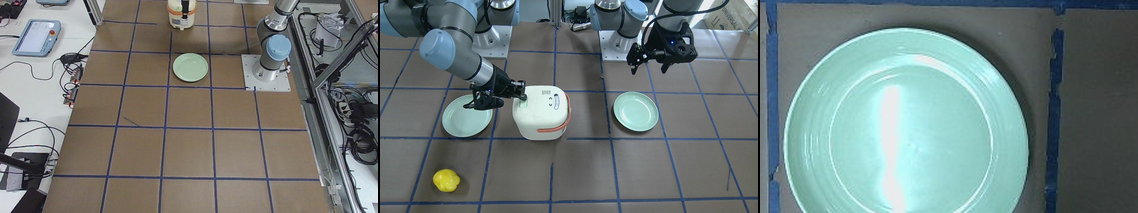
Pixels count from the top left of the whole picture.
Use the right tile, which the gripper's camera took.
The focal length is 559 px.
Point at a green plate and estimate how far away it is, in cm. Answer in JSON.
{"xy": [906, 148], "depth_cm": 47.8}
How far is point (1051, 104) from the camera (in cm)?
47.2
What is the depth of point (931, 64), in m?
0.464
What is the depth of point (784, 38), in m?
0.477
